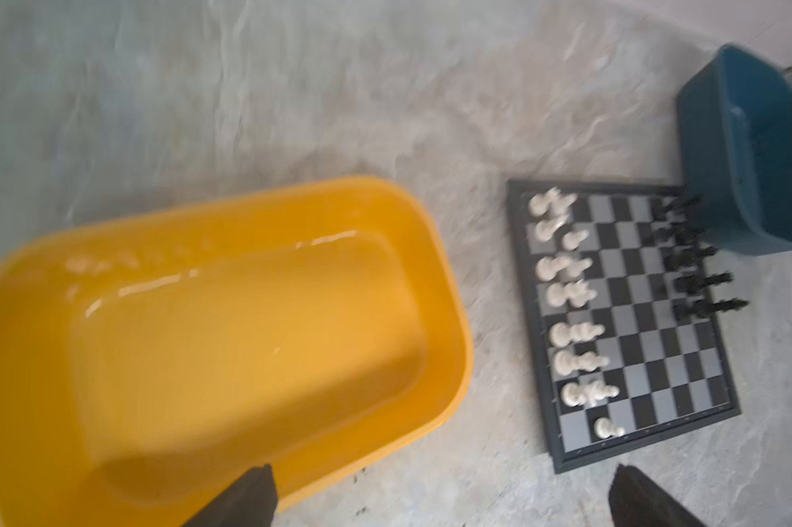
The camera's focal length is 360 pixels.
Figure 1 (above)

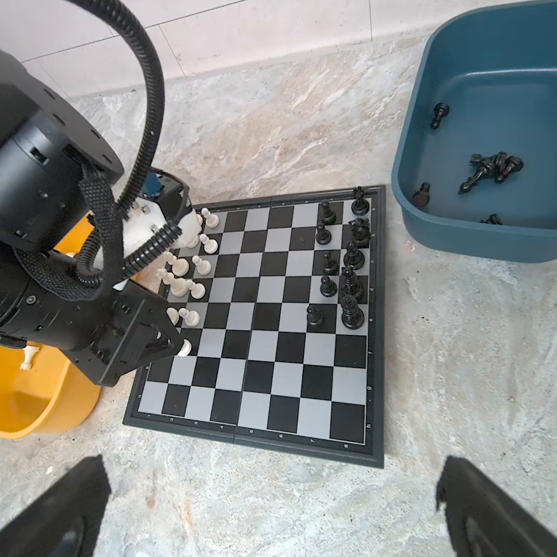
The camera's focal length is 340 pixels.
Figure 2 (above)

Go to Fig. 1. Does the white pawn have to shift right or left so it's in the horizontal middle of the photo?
Left

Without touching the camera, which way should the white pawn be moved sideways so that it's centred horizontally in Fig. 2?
Right

